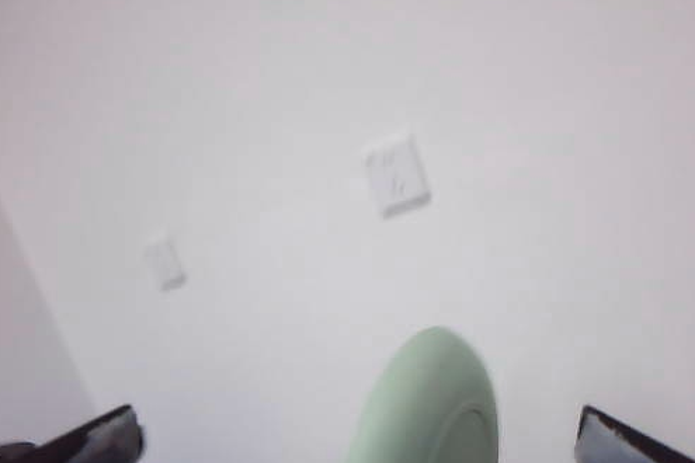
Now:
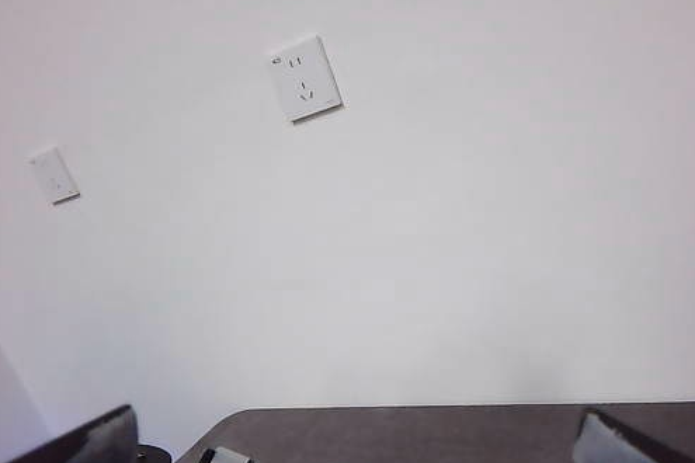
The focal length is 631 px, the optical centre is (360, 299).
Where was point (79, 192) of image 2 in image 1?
[186, 278]
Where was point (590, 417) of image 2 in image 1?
on the gripper
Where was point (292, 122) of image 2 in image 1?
[382, 214]
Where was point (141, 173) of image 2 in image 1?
[241, 260]
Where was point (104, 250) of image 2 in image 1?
[203, 330]
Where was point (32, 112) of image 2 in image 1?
[150, 207]
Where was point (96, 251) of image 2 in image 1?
[195, 331]
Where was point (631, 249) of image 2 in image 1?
out of view
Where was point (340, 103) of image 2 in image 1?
[428, 196]
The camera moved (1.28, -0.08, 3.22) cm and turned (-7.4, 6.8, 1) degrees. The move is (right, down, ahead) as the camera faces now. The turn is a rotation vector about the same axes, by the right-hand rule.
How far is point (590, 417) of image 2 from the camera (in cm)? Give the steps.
In image 1: it moves with the camera, so can't triangulate
Estimated depth ≈ 12.2 cm
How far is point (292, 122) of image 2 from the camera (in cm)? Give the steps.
In image 1: (382, 214)
Lens distortion: small
Corrected for the turn = (382, 214) rotated by (7.4, -6.8, -1) degrees = (304, 129)
Shift in x = 304 - 292 = 12 px
Pixels from centre = 304 - 360 = -56 px
Depth = (focal length × move right - pixels from centre × move ahead) / shift = (631 × 1.28 - (-56) × 3.22) / 12 = (807.68 - (-180.32)) / 12 = 988 / 12 = 82.3 cm
